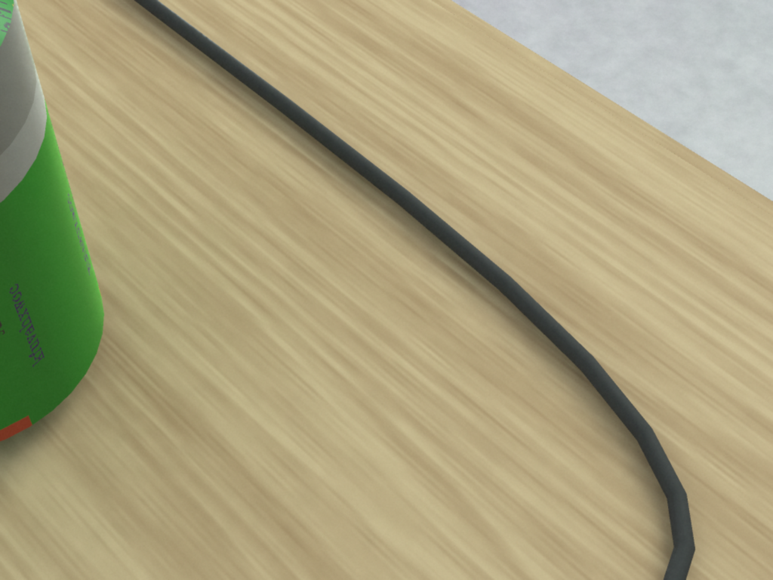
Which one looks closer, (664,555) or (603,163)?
(664,555)

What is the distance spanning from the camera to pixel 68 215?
0.239m

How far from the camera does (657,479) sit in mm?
249

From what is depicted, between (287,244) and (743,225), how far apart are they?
0.107 meters

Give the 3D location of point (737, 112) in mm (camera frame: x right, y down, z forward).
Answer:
(731, -368, 2604)

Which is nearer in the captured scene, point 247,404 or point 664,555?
point 664,555

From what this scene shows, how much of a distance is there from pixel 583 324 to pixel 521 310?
0.014 metres

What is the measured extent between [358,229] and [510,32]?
256.3cm

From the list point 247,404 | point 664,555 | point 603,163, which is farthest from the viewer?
point 603,163

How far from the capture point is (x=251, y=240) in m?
0.291

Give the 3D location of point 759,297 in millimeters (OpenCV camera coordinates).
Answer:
(83, 2, 278)

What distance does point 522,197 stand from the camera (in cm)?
29.9

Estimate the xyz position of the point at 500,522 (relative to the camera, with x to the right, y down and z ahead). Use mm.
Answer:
(22, 45, 243)

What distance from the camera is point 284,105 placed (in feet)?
1.033

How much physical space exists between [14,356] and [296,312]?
0.065 m

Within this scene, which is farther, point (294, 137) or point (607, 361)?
point (294, 137)

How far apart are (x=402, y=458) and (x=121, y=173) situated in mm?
106

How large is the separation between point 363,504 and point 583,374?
2.18 inches

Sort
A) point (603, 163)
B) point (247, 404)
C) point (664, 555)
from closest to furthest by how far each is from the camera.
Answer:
point (664, 555), point (247, 404), point (603, 163)

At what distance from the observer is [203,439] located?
0.256m

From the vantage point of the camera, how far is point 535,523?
0.243 m

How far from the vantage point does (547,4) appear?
284.1 centimetres

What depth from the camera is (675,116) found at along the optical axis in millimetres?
2598
